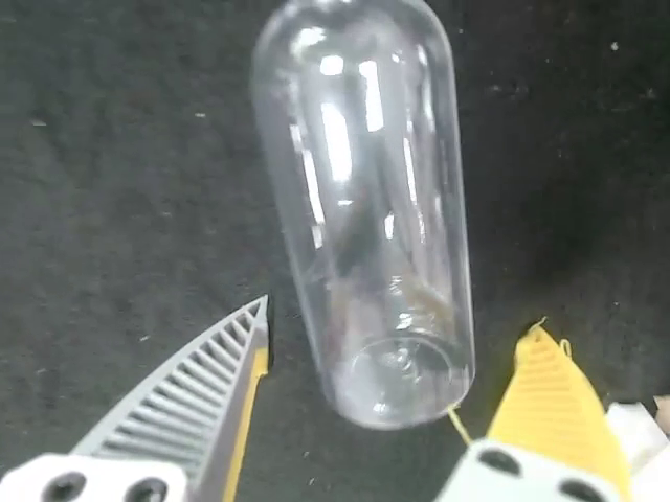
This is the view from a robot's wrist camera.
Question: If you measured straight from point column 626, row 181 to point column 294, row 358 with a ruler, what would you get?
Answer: About 11.3 centimetres.

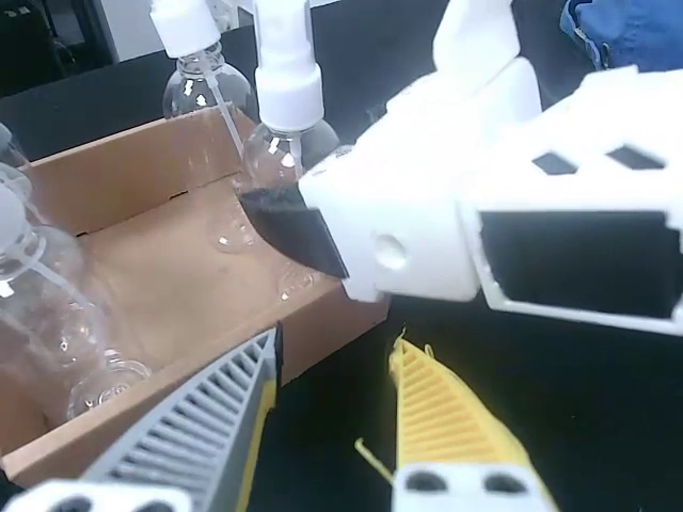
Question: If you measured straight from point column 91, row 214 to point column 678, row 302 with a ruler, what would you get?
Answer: About 29.4 centimetres.

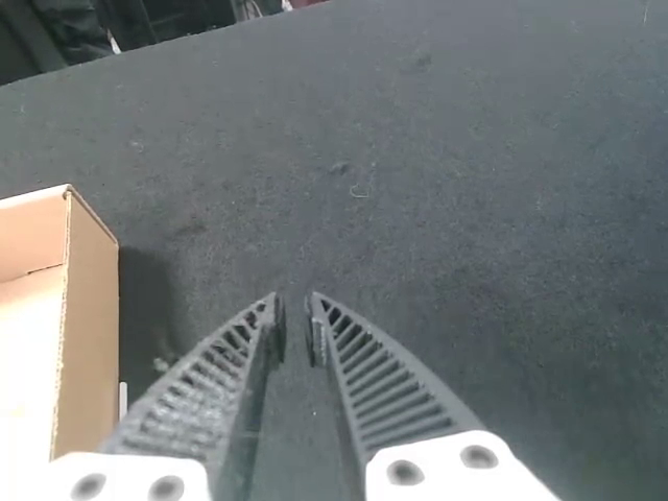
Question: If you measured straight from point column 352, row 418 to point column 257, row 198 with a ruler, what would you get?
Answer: About 20.0 centimetres.

